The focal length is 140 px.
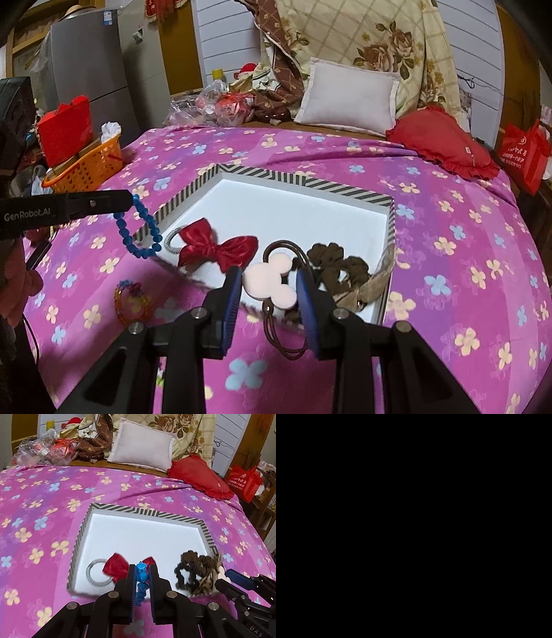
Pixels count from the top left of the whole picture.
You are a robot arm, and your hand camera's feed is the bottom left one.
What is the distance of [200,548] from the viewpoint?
1.138 feet

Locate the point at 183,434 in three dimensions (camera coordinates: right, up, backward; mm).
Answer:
(323, 681, -785)

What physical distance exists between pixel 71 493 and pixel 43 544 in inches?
8.31

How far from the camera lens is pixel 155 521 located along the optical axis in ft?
1.246

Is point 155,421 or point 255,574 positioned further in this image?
point 155,421

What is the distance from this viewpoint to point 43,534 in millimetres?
271

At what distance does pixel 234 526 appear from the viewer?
1.607 feet

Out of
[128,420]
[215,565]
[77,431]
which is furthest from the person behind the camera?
[128,420]

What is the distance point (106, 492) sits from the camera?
441 mm

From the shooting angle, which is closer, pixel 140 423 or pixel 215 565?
pixel 215 565

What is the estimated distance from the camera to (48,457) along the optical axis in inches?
23.67

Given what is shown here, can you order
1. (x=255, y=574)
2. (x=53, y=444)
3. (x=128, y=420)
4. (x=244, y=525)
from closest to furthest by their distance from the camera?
(x=255, y=574) < (x=244, y=525) < (x=53, y=444) < (x=128, y=420)

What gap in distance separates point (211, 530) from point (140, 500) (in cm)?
26.9

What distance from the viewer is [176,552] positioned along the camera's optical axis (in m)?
0.320

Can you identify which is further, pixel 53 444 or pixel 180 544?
pixel 53 444

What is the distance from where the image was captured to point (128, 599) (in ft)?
0.248

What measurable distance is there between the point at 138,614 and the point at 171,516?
0.873ft

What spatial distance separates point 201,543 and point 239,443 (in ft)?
4.064

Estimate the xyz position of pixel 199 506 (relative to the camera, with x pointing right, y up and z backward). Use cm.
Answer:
(25.5, 8.4, -52.3)

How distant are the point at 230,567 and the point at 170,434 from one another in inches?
37.41

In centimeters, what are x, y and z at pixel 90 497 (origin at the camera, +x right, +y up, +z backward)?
(-15.0, 9.0, -40.4)

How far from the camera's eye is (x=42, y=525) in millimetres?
284

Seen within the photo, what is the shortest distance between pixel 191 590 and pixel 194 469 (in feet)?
2.275
